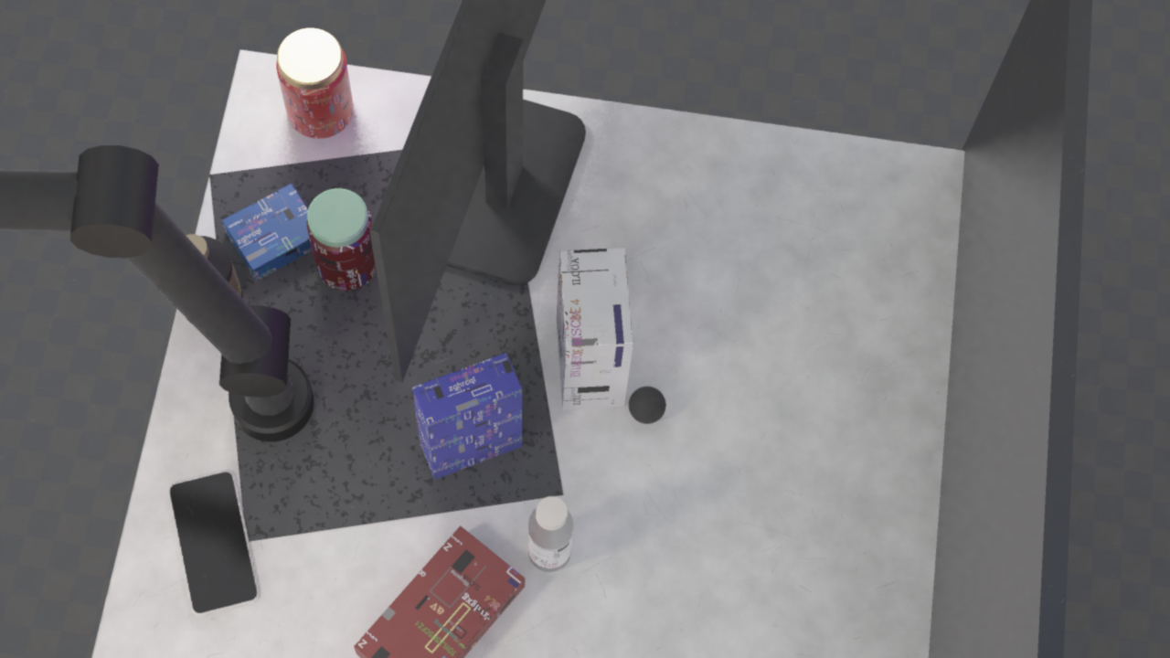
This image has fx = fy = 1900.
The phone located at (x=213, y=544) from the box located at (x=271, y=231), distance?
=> 0.35 meters
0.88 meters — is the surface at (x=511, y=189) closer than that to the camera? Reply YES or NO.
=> NO
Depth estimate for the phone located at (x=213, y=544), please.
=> 1.94 meters
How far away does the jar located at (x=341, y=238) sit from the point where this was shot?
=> 1.94 meters
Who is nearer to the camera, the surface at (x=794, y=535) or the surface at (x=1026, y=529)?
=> the surface at (x=1026, y=529)
